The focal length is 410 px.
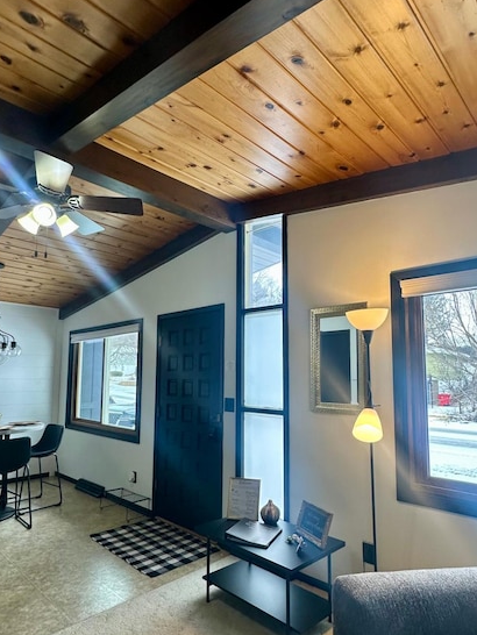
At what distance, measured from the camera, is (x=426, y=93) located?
75.3 inches

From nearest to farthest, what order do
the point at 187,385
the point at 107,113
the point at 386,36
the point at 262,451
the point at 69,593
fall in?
1. the point at 386,36
2. the point at 107,113
3. the point at 69,593
4. the point at 262,451
5. the point at 187,385

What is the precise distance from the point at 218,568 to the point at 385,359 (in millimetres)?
1941

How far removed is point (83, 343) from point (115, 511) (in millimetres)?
2373

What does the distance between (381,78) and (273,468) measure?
2.62 m

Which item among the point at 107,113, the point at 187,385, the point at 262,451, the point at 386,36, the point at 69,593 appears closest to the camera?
the point at 386,36

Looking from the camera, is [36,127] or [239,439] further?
[239,439]

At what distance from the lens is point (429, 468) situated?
2.35 meters

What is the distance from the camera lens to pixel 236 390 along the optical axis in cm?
349

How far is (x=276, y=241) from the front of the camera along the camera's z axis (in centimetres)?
349

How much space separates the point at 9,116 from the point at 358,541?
3.20 m

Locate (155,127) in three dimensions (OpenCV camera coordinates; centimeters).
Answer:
(-47, -107, 242)

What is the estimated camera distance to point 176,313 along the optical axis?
13.7 ft

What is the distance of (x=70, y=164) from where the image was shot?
228cm

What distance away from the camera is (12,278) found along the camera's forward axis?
15.8 ft

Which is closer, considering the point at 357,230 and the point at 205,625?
the point at 205,625

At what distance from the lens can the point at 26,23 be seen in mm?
1717

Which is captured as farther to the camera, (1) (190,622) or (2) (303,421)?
(2) (303,421)

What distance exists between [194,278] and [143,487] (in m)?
2.29

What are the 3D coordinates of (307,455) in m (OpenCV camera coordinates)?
(0.49, 0.98, 2.86)

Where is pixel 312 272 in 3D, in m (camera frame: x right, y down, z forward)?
(0.54, -0.31, 3.03)

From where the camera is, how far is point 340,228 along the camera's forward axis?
2908 mm

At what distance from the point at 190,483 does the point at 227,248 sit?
220cm
